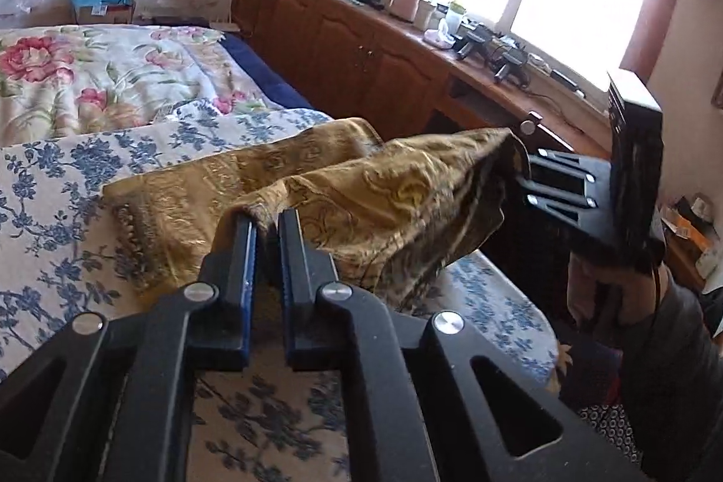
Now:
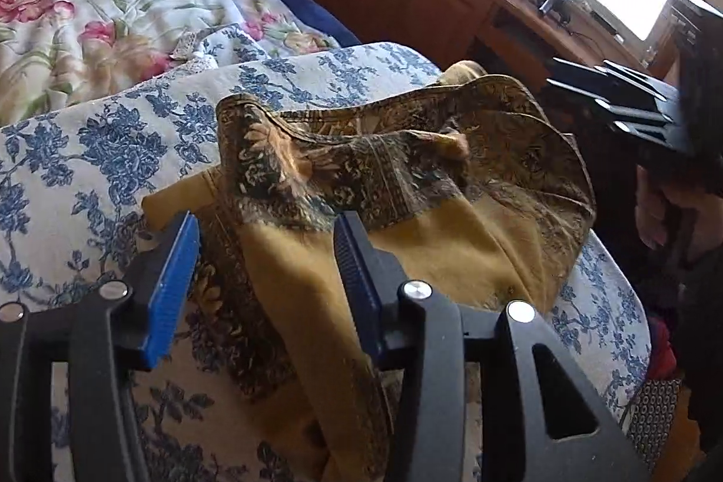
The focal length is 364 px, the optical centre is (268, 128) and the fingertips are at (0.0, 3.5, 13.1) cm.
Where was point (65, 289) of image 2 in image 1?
[50, 228]
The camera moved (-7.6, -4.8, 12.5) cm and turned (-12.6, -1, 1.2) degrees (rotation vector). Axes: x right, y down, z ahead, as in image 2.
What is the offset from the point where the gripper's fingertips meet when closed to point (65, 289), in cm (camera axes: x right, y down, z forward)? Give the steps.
In image 1: (50, 228)
Lens distortion: significant, but it mostly cancels in the depth
Without the rotation = (50, 228) rotated by (12.6, 1, -1.2) degrees = (67, 149)
Disparity in y = 149 - 289 = -140 px
Pixels from centre = 149 - 128 = 21 px
Depth = (focal length × move down - pixels from centre × move ahead) / disparity = (364 × (-4.8) - 21 × 12.5) / (-140) = (-1747.2 - 262.5) / (-140) = -2009.7 / (-140) = 14.4 cm
Right of the camera ≈ -9.9 cm
Down from the camera ≈ 7.8 cm
Offset = (right, down, depth) - fingertips = (-9.9, 7.8, 14.4) - (0.0, 3.5, 13.1) = (-9.9, 4.3, 1.3) cm
Between the fingers? no
